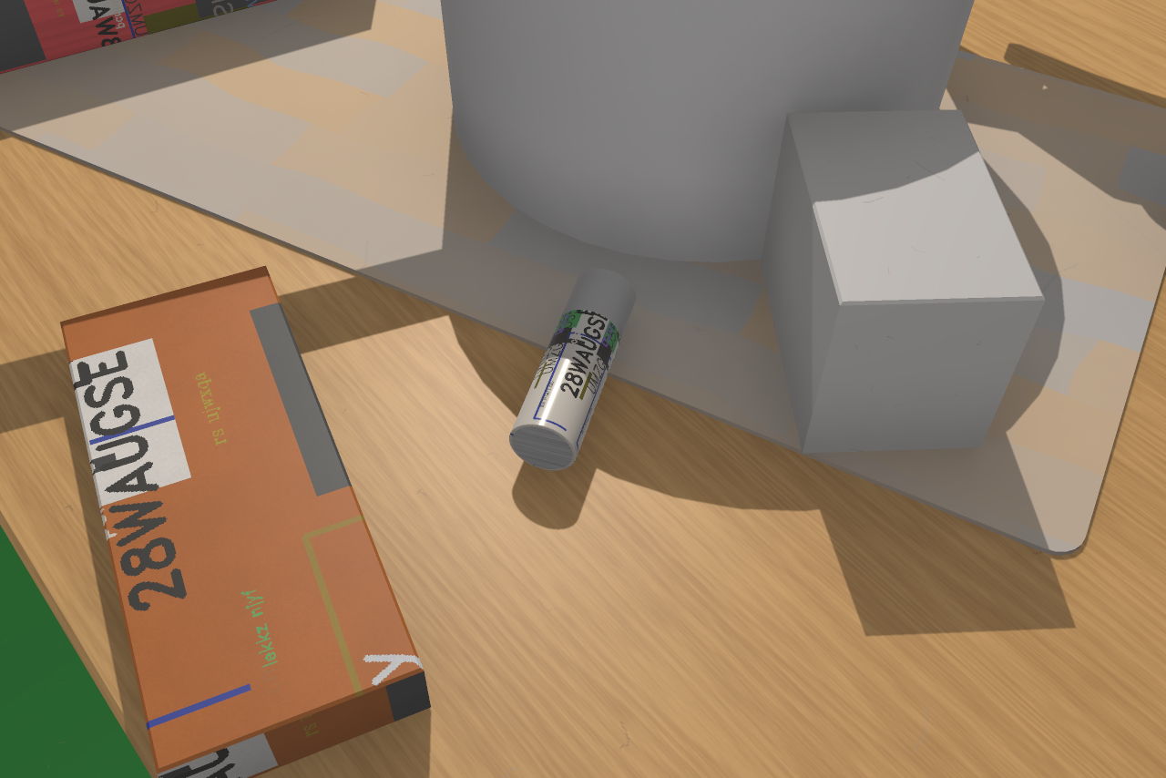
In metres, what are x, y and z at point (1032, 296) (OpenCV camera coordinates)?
(0.121, -0.025, 0.313)

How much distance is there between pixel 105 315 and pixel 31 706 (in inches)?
36.28

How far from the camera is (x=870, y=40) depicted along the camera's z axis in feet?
1.172

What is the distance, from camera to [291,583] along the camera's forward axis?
30.4 cm

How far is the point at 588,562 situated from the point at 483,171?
0.570 ft

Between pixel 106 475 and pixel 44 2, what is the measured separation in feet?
0.817

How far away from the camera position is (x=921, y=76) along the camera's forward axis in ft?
1.273

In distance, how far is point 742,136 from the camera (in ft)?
1.224

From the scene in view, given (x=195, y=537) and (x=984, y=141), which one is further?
(x=984, y=141)

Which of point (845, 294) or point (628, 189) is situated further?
point (628, 189)

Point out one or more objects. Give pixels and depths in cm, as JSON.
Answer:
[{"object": "battery", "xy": [573, 371], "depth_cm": 35.3}]

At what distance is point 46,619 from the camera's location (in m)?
1.197

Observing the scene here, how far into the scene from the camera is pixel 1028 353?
38.9cm

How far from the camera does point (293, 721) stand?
0.920ft

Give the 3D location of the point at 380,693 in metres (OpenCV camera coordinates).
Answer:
(-0.050, 0.075, 0.288)

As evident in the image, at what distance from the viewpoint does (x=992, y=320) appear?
31.8 cm

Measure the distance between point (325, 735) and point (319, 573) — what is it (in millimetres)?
41

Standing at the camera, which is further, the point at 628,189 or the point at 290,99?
the point at 290,99
